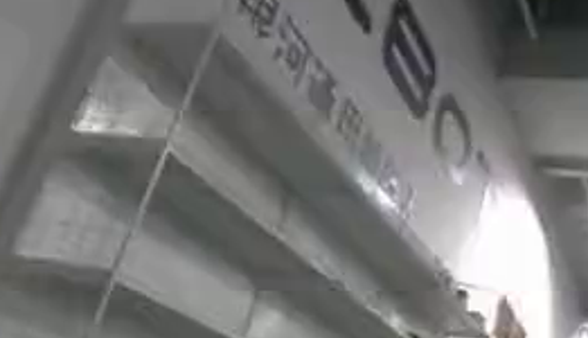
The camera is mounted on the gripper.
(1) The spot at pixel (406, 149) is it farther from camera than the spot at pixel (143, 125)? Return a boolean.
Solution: true
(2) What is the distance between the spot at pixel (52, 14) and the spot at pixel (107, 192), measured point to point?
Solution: 0.47 m
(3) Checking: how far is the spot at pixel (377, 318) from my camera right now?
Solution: 3.08 m
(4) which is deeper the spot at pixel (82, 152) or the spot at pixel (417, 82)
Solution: the spot at pixel (417, 82)
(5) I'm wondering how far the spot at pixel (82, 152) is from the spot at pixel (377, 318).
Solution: 1.57 m
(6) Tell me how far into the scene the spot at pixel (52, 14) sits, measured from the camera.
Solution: 2.04 m
